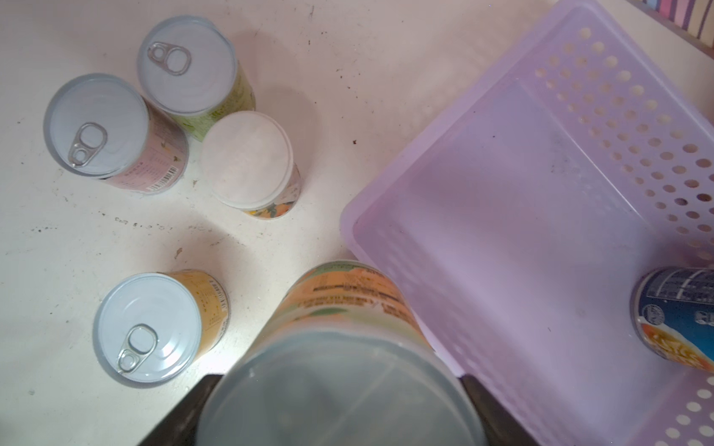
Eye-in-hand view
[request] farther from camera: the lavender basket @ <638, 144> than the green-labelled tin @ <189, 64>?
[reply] Yes.
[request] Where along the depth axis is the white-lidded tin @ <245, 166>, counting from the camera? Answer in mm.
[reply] 197mm.
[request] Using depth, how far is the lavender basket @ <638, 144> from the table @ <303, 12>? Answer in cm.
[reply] 33.1cm.
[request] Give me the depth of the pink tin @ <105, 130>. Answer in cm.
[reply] 20.3cm.
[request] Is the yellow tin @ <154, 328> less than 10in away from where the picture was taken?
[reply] Yes.
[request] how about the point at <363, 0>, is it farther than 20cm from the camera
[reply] Yes.
